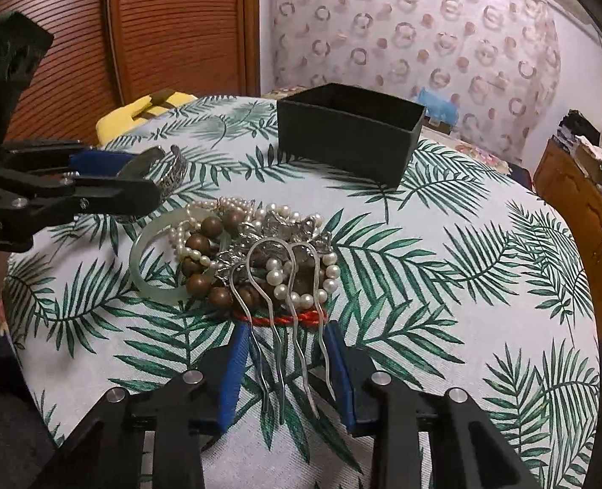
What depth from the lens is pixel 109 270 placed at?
0.15 m

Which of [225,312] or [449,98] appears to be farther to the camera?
[449,98]

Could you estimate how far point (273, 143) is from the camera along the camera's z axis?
0.908 feet

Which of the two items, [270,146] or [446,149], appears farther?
[446,149]

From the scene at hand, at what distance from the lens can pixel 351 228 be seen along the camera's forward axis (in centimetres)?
18.5

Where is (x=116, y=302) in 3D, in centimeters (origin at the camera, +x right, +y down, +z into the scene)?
(-11.6, 3.4, 13.2)

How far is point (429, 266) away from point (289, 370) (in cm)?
11.5

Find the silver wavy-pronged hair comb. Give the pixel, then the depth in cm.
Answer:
[295,329], 12.8 cm

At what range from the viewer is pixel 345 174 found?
0.773 feet

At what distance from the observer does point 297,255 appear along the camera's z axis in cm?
13.1

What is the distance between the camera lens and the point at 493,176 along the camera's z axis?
0.879 feet

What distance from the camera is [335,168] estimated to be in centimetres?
24.2

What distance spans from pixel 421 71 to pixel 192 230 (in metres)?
2.12

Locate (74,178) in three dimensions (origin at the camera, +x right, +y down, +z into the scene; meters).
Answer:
(-0.099, -0.032, 0.081)

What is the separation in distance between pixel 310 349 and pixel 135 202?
11.3cm

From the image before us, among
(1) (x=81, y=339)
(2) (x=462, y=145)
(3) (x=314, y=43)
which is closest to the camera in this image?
(1) (x=81, y=339)

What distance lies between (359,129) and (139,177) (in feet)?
0.58

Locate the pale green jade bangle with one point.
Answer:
[140, 266]

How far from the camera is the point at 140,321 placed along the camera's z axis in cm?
12.6
